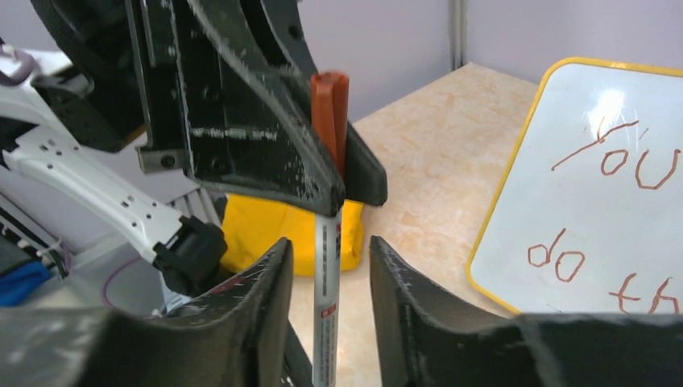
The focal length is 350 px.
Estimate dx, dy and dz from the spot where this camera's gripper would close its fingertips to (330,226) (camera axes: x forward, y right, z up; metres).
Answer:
(-0.029, 0.000, 0.010)

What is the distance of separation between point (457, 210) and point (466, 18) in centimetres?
56.6

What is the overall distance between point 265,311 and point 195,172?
0.085 metres

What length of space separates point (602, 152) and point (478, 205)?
9.22 inches

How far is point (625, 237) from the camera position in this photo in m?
0.327

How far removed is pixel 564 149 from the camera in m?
0.361

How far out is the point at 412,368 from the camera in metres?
0.063

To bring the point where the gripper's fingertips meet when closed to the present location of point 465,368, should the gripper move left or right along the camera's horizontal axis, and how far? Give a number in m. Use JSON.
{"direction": "right", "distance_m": 0.021}

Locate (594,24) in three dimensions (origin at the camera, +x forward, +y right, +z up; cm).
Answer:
(62.6, 45.9, 31.1)

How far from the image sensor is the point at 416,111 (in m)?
0.803

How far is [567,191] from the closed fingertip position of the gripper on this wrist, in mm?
320

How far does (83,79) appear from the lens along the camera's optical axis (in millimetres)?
237

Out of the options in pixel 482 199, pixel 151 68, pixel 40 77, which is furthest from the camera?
pixel 482 199

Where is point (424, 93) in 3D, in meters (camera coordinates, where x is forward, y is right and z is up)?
(0.851, 0.201, 0.249)

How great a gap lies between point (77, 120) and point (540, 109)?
1.400 ft

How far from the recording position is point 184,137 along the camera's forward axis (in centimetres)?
15.0

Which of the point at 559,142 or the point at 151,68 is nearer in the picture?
the point at 151,68

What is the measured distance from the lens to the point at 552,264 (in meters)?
0.372

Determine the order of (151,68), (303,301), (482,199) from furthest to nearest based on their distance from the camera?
(482,199)
(303,301)
(151,68)

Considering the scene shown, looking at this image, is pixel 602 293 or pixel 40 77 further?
pixel 602 293

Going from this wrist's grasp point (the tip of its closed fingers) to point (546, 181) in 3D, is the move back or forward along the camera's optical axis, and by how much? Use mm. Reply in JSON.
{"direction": "forward", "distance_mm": 224}

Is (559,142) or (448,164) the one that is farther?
(448,164)

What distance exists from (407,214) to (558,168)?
0.258 metres

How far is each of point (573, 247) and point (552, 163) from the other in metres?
0.090

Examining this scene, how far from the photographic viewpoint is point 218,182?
0.478 ft

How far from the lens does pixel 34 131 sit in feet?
1.287

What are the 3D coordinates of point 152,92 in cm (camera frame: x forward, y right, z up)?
(14.2, -7.8, 4.3)
